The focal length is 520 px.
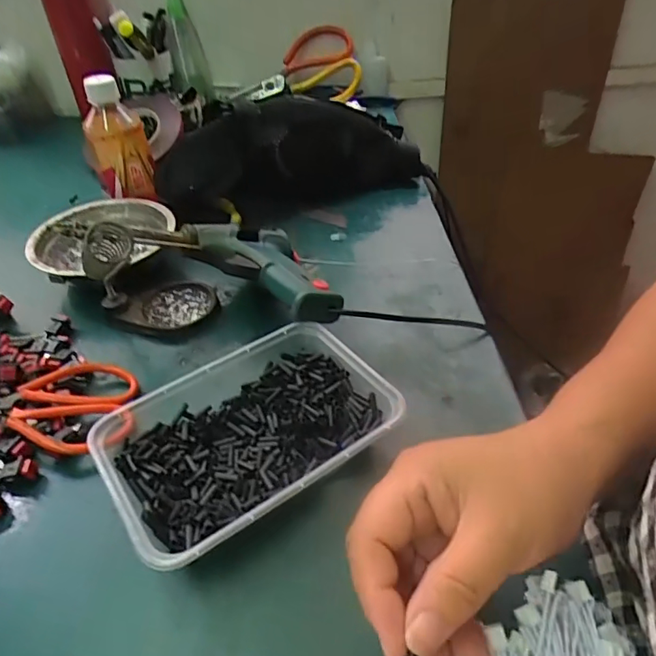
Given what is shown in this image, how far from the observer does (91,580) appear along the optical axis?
0.917ft

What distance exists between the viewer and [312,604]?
0.877ft

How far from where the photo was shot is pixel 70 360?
391mm

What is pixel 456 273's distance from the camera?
0.468 metres

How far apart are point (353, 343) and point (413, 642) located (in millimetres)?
242

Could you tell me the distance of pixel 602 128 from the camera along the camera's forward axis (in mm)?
764

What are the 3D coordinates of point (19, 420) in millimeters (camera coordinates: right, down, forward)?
(-198, 59, 335)

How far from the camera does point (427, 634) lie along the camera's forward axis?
18.4 centimetres

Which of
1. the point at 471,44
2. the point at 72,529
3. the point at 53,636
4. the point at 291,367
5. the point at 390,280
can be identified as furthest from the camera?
the point at 471,44

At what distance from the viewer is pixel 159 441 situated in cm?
32.1

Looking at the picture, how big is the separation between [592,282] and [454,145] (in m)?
0.388

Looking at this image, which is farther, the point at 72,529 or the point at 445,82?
the point at 445,82

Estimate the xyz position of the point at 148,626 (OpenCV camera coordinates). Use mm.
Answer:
(-90, 150, 262)

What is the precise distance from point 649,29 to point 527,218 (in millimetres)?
300

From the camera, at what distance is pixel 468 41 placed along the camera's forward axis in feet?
2.241

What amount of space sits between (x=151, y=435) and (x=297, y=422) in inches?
3.56

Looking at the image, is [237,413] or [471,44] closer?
[237,413]

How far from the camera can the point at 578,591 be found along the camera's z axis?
221mm

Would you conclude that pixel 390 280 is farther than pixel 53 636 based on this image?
Yes

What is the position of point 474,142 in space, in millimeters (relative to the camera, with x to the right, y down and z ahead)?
(256, -325, 913)

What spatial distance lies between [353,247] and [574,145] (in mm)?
486

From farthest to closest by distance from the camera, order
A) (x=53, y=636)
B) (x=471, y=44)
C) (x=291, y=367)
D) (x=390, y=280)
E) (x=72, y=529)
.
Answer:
(x=471, y=44)
(x=390, y=280)
(x=291, y=367)
(x=72, y=529)
(x=53, y=636)
